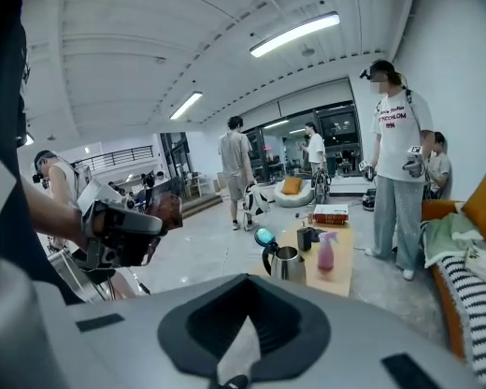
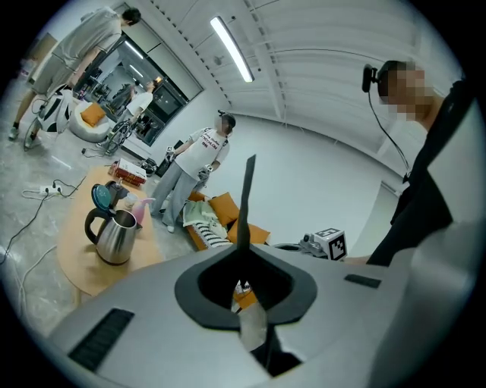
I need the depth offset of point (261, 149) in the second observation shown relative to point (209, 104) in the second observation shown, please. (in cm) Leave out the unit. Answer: -49
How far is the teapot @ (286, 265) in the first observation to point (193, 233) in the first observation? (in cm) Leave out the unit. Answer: 233
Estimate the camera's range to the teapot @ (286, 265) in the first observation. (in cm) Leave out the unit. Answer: 46
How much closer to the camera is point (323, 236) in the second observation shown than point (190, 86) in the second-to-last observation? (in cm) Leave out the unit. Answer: 205
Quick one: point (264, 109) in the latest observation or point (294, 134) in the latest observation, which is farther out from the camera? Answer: point (264, 109) in the latest observation
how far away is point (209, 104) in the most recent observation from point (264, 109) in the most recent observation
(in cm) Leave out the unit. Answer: 150
